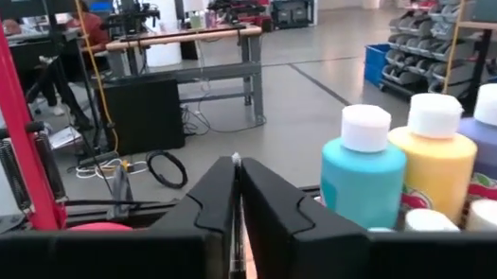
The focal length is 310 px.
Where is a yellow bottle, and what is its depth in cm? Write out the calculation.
Pixel: (435, 169)
Endpoints: (415, 95), (459, 218)
Span in pixels = √((459 − 415)² + (218 − 95)²) = 131 px
True span ≈ 8.6 cm
Depth = focal length × true span / span in pixels = 310 × 8.6 / 131 = 20.4 cm
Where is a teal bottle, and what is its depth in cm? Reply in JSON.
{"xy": [363, 180], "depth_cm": 18.2}
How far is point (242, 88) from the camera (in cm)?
304.5
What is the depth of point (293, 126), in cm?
268.9
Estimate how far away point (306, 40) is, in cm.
562.2
